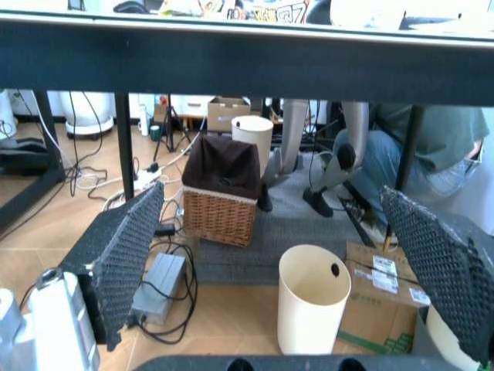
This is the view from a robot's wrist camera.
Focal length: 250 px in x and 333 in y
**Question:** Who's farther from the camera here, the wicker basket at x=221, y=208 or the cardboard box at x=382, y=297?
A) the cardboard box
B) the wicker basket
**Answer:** B

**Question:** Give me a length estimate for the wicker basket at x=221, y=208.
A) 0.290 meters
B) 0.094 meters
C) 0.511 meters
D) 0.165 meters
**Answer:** A

